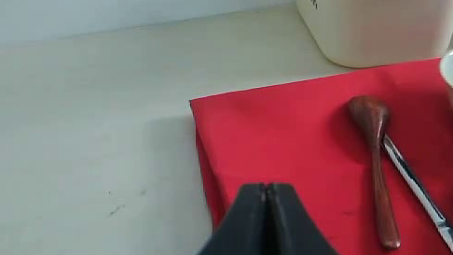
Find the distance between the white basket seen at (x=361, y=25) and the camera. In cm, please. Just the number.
50.1
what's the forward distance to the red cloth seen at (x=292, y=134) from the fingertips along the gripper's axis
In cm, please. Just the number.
28.6
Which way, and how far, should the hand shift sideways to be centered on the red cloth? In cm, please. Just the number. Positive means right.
2.4
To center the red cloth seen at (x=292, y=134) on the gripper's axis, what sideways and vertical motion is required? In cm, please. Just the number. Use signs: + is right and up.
2.4, -11.3
